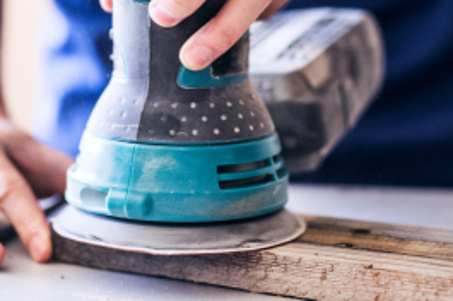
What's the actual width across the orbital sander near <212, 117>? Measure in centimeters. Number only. 14.3
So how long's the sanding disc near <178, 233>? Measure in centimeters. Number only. 12.5
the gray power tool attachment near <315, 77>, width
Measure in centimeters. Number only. 9.8
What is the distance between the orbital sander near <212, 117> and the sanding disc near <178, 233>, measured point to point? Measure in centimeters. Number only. 6.1
